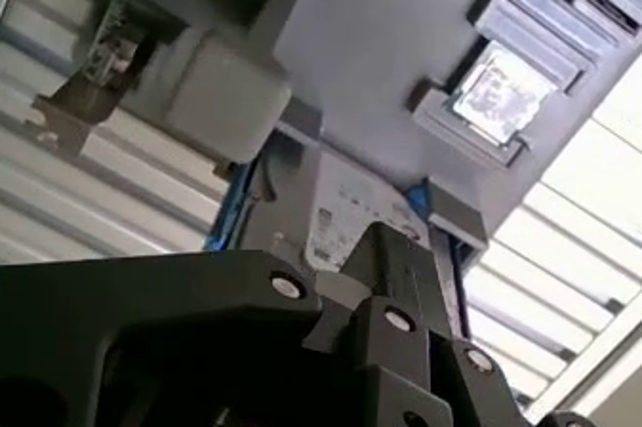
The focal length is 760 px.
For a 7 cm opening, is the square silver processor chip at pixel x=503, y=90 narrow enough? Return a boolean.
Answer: True
